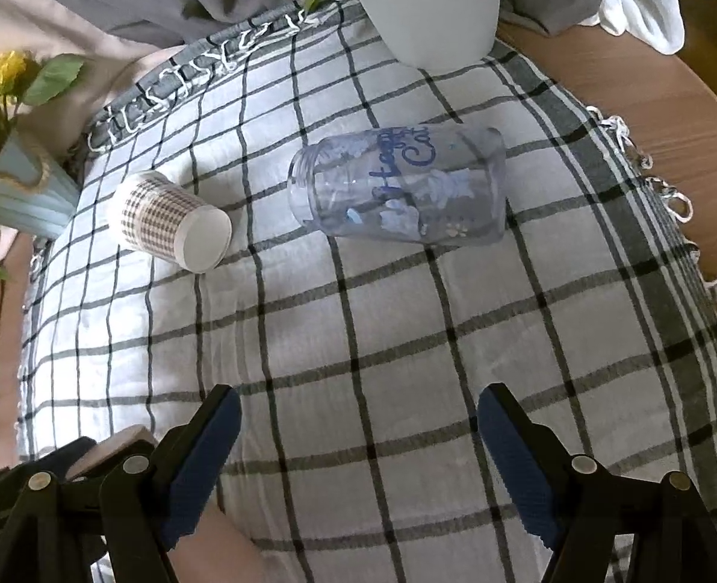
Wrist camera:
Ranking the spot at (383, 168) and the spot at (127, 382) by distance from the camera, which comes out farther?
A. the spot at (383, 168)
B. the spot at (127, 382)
B
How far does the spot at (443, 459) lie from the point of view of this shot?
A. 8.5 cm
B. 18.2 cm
B
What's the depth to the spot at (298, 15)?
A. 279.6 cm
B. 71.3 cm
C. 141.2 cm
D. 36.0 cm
D
